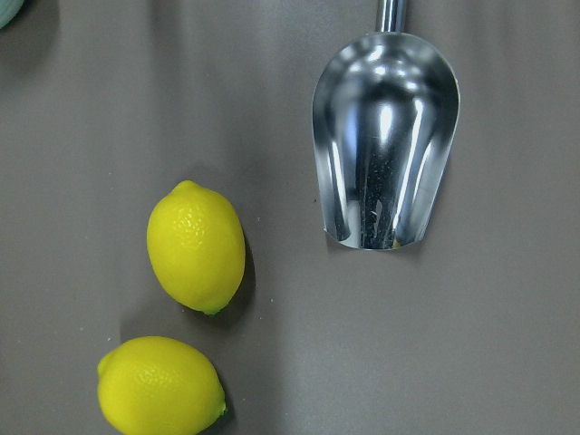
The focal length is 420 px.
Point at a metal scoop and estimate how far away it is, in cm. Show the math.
Position in the image: (385, 104)
Edge pixels: (313, 124), (455, 124)
Apparent span = 455 − 313 = 142 px
Actual span ≈ 9.5 cm
Distance = focal length × actual span ÷ apparent span = 420 × 9.5 ÷ 142 = 28.1 cm
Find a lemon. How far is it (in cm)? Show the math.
Position in the image: (196, 249)
Edge pixels: (172, 295), (222, 196)
Apparent span = √((222 − 172)² + (295 − 196)²) = 111 px
Actual span ≈ 7.5 cm
Distance = focal length × actual span ÷ apparent span = 420 × 7.5 ÷ 111 = 28.4 cm
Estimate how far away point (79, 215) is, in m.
0.34
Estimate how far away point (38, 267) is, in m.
0.34
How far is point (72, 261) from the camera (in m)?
0.34
